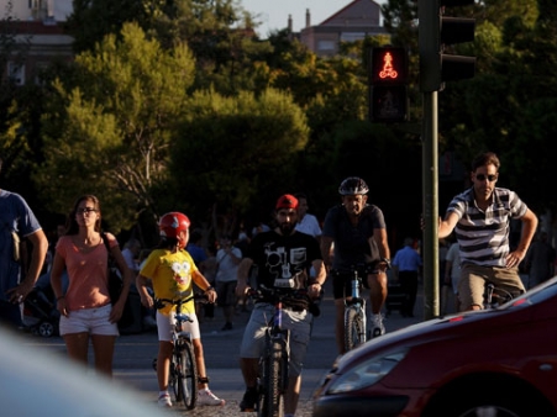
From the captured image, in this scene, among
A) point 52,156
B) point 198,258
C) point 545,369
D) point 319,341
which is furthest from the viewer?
point 52,156

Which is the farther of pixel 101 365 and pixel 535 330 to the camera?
pixel 101 365

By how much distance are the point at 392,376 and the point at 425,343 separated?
23 cm

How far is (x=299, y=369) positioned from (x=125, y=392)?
6820 mm

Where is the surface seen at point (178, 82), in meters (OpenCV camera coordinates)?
(-4.57, -5.79, 78.08)

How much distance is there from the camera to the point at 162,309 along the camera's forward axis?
44.4 ft

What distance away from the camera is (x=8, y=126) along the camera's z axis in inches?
1994

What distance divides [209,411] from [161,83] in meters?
64.8

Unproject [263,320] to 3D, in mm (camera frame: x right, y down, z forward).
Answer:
(-100, 751, 11464)

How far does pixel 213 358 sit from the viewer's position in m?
19.7

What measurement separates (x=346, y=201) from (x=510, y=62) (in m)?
38.3

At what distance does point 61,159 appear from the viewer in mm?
76168

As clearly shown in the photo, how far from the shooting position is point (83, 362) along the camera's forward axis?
11.5 m

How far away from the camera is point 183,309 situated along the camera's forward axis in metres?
13.6

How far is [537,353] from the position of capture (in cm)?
781

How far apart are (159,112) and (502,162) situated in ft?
98.3

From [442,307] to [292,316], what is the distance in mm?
16383

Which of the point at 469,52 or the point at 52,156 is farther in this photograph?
the point at 52,156

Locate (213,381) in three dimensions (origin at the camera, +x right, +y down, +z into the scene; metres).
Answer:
(-0.61, 1.61, 15.82)

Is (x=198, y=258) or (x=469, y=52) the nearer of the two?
(x=198, y=258)

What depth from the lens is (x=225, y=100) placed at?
74.3 m

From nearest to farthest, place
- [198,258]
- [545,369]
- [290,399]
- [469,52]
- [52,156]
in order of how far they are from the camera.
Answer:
[545,369], [290,399], [198,258], [469,52], [52,156]

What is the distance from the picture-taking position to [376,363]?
810cm
